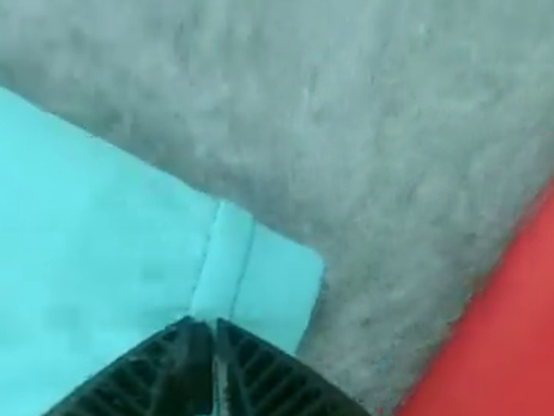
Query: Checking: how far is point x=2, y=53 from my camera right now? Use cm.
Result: 13.2 cm or so.
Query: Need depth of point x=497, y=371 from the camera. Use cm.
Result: About 14.3 cm from the camera.
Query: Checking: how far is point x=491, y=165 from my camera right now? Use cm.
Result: Depth: 14.8 cm.
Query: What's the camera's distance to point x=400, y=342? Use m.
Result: Roughly 0.153 m from the viewpoint.
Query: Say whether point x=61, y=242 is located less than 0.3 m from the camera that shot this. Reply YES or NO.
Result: YES
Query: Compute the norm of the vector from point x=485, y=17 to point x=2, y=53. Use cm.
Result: It comes to 9.5 cm.
